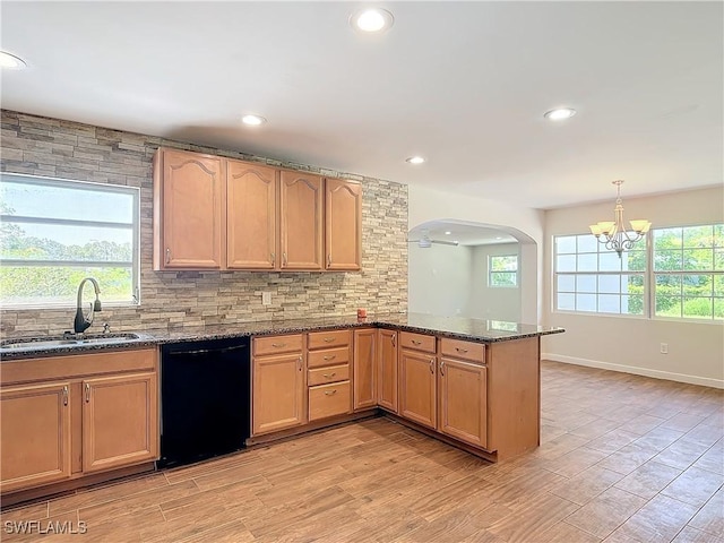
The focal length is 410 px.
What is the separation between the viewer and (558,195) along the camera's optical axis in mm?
5531

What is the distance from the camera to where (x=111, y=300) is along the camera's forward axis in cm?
315

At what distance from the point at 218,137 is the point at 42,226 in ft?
4.64

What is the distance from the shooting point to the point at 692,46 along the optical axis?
1.97 m

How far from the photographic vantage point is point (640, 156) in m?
3.76

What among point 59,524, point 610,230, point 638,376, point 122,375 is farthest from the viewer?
point 638,376

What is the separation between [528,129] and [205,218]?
2560 millimetres

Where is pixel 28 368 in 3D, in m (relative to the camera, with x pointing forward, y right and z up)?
(2.33, -1.89, -0.55)

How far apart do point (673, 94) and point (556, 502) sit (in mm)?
2542

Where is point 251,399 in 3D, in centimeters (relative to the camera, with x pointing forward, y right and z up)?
(314, -84, -98)

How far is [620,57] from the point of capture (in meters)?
2.06

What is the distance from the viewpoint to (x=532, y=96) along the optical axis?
2.53 metres

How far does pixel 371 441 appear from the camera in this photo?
131 inches

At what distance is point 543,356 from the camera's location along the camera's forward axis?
684 centimetres

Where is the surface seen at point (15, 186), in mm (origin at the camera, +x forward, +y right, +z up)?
(2830, -2388, 588)

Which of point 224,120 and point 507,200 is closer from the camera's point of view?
point 224,120

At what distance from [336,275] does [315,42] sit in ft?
8.71

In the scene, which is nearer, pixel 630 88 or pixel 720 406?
pixel 630 88

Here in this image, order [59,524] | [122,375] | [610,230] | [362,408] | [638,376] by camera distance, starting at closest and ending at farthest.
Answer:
[59,524] < [122,375] < [362,408] < [610,230] < [638,376]

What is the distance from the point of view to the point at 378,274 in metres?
4.69

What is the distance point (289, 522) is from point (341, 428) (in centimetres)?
144

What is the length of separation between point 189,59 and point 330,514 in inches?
100

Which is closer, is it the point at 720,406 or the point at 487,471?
the point at 487,471
